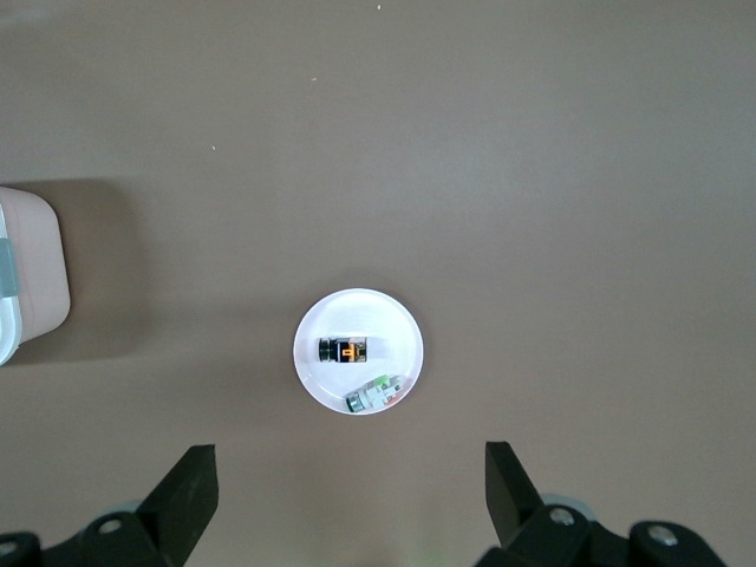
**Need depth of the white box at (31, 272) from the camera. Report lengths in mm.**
~561 mm

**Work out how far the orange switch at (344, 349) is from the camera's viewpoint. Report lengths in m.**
~0.643 m

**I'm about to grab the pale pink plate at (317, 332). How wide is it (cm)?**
~18.6 cm

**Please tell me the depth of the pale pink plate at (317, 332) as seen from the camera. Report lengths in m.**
~0.661 m

